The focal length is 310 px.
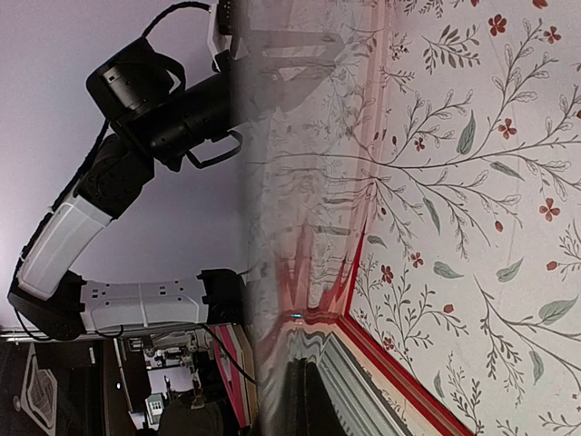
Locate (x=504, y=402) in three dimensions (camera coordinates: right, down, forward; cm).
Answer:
(16.4, 14.5, 17.0)

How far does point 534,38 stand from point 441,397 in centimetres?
30.0

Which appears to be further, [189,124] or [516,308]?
[189,124]

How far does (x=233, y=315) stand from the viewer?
1.524ft

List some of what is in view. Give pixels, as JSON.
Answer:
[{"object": "clear sheet", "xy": [300, 182]}]

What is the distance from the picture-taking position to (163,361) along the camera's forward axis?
3.325 m

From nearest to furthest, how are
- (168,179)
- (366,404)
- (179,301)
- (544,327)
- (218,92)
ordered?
(544,327) < (218,92) < (366,404) < (179,301) < (168,179)

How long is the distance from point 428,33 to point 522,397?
0.305 meters

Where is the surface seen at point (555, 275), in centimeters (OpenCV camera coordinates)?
(16.8, 3.8, 14.6)

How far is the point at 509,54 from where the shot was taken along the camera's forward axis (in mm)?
158

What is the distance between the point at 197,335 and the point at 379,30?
136.3 cm

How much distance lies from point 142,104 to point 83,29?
0.333 meters

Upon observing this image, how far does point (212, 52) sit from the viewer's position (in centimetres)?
25.4

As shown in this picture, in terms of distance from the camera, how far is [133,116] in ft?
0.815

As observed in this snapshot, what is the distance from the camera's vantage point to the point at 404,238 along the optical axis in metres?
0.278

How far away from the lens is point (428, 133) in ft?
0.789

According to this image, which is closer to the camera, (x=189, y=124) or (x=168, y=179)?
(x=189, y=124)

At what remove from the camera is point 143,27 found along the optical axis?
0.419 meters
